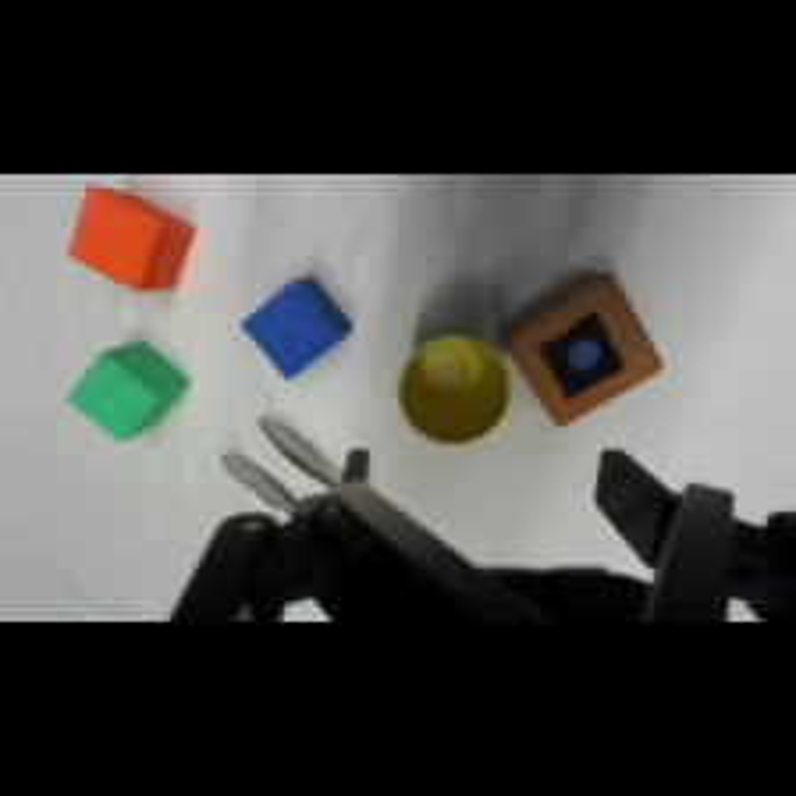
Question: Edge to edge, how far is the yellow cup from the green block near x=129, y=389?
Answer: 7.6 inches

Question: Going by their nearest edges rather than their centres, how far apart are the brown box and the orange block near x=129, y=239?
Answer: 10.0 inches

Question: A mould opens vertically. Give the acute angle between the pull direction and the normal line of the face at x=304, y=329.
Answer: 1°

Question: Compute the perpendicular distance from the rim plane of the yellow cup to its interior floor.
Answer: 2.9 inches

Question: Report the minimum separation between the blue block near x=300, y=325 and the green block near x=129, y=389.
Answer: 3.6 inches

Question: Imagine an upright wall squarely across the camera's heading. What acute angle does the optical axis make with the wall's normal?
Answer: 74°

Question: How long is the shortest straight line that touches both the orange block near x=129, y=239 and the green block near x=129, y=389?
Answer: 2.1 inches

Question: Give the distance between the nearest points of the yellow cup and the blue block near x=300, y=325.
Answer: 2.0 inches

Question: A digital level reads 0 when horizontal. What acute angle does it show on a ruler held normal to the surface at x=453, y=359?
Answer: 86°

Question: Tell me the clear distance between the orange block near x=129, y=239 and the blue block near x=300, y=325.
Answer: 3.0 inches

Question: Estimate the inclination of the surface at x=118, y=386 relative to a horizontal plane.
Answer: 1°

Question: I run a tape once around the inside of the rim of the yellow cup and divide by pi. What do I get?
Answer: 2.7 inches

